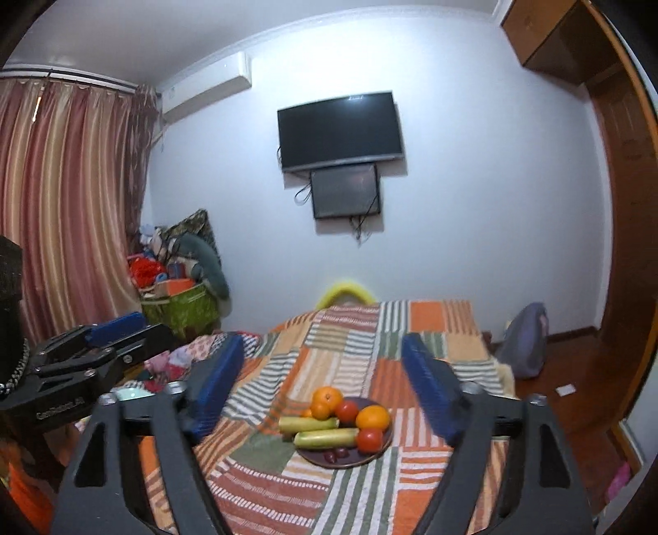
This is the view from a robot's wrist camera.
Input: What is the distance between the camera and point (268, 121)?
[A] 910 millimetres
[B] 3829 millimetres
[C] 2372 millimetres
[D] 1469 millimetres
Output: [D] 1469 millimetres
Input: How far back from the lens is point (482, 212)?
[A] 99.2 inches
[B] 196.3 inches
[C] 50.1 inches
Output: [C] 50.1 inches
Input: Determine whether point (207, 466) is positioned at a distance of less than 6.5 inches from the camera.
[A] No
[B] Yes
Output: [A] No
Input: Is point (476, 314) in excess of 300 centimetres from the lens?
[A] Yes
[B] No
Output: [B] No
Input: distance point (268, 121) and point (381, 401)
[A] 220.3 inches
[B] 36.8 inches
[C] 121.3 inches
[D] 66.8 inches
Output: [D] 66.8 inches
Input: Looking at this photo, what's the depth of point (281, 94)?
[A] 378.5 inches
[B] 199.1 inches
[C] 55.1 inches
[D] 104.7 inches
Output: [C] 55.1 inches
